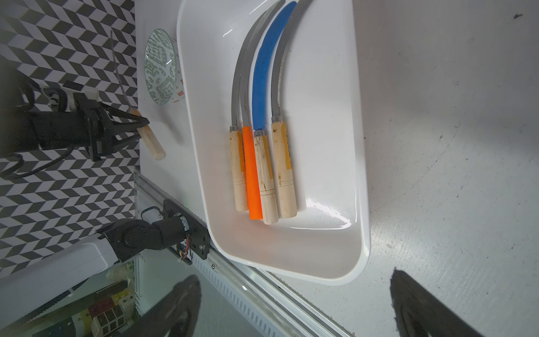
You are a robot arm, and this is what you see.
the metal rail located at (262, 291) horizontal offset from tool tip ... left: 0.033 metres
the white storage box located at (335, 145) position wrt fingertips ... right: 0.064 metres / up: 0.014 metres / forward: 0.161 metres
the metal rail located at (262, 291) distance along gripper axis ... 0.153 metres
